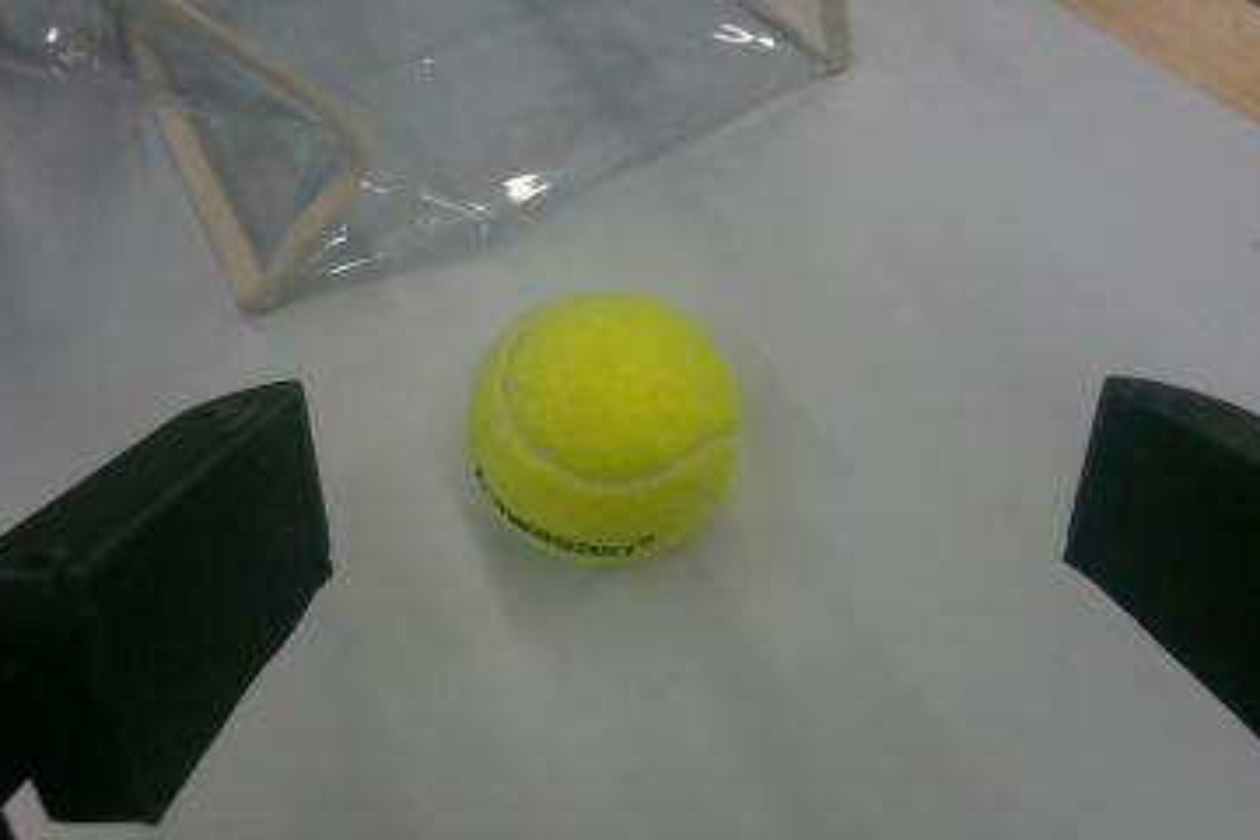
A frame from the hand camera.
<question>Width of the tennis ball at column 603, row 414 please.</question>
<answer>61 millimeters.</answer>
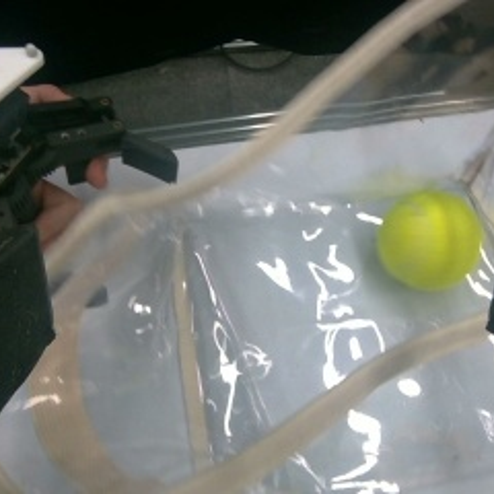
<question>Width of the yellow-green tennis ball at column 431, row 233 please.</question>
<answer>68 millimeters.</answer>
